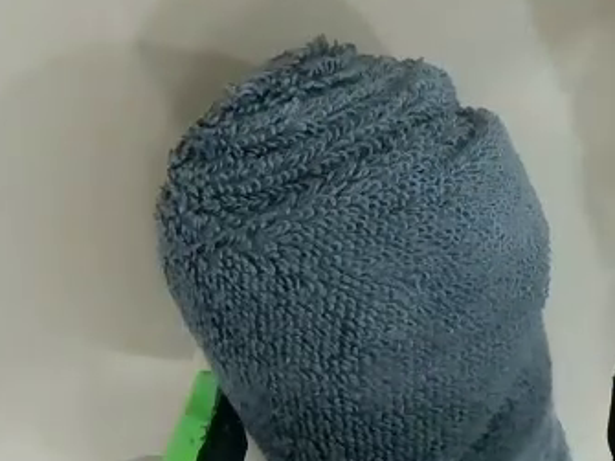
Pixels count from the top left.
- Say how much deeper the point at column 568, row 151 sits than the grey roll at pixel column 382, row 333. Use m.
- around 0.091 m
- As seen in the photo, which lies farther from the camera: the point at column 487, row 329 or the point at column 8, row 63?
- the point at column 8, row 63
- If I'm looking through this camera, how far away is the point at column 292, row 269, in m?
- around 0.107 m
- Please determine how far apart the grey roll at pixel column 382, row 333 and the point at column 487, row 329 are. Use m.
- around 0.020 m
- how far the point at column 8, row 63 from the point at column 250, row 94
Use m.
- around 0.065 m
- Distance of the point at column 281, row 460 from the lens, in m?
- around 0.121 m
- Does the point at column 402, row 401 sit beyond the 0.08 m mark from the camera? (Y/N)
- Y
